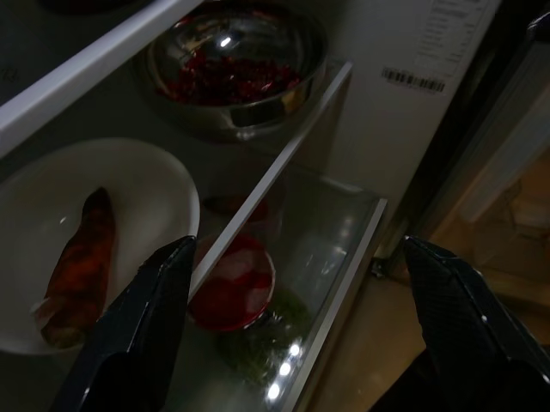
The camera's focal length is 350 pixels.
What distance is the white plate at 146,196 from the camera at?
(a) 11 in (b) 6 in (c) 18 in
a
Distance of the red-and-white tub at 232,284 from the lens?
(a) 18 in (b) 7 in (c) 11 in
a
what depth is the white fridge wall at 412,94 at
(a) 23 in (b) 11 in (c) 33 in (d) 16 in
d
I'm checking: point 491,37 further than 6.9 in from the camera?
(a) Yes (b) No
a
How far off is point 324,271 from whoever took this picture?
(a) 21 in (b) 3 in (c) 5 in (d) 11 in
a
